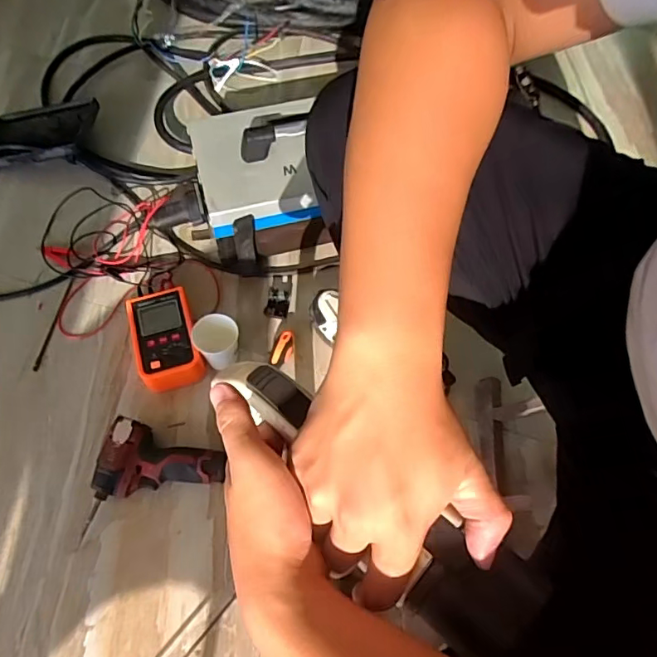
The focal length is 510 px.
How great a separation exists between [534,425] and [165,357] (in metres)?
0.604

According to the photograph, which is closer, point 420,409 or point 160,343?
point 420,409

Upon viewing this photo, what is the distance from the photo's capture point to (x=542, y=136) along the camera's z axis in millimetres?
429

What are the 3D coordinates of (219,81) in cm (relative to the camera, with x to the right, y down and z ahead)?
(-26.9, -60.8, 126.1)

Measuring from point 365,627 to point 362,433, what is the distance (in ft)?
0.303

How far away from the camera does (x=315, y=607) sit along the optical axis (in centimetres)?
24.2

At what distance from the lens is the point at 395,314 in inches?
10.34

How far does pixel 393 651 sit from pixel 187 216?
87.9cm

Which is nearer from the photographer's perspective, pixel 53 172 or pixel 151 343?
pixel 151 343

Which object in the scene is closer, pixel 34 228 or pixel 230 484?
pixel 230 484

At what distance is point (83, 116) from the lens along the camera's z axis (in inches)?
45.43

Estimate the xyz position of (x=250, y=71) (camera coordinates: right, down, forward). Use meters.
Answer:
(-0.196, -0.638, 1.276)

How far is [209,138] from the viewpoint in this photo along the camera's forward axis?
927 mm

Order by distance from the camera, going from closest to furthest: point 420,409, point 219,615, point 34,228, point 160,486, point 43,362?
point 420,409 → point 219,615 → point 160,486 → point 43,362 → point 34,228

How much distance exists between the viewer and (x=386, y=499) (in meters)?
0.254

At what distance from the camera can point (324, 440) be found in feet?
0.882

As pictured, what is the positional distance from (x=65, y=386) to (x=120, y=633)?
0.404 metres

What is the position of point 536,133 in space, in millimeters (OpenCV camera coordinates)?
(170, -159, 426)

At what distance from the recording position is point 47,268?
3.217 ft

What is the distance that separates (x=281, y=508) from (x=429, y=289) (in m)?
0.136

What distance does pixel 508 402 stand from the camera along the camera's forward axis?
82.4 centimetres

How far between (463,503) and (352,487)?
0.062 metres

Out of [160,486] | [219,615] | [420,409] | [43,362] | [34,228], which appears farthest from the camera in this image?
[34,228]
